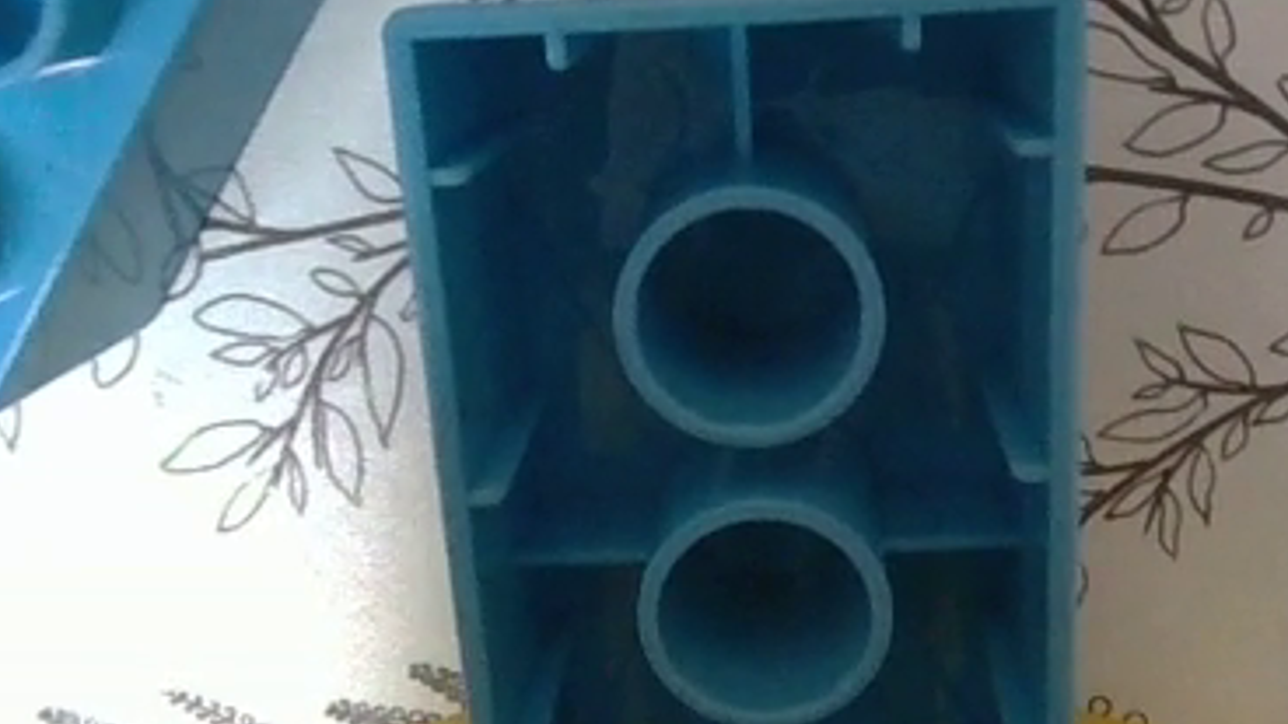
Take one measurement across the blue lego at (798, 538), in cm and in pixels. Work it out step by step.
Physical span ~ 3.2 cm
Endpoints: (446, 538), (1076, 538)
Span in pixels = 1076 - 446 = 630 px
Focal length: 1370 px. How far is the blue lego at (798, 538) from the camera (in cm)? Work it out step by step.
Depth = focal length * physical span / span in pixels = 1370 * 3.2 / 630 = 7.0 cm
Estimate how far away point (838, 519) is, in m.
0.072
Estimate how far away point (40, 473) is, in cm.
9.6
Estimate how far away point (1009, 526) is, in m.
0.076
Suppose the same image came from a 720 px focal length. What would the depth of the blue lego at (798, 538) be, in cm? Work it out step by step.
Depth = focal length * physical span / span in pixels = 720 * 3.2 / 630 = 3.7 cm
